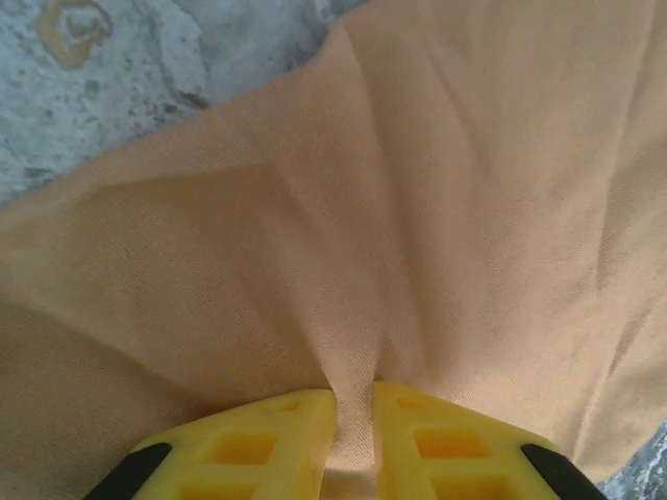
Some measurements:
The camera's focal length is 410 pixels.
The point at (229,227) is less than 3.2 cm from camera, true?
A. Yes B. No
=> B
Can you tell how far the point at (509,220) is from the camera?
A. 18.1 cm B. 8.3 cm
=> B
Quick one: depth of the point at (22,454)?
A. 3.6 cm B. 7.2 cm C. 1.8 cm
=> B
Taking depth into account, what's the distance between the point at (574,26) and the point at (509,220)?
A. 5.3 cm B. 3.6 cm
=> B
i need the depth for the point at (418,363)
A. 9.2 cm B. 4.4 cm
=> A
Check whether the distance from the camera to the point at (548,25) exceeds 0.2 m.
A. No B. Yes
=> A
